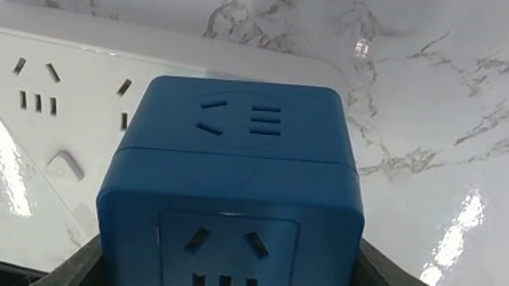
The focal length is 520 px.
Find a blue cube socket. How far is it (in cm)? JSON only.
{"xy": [230, 209], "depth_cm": 11.2}
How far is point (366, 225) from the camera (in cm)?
26.4
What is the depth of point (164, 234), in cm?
11.6
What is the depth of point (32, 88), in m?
0.201
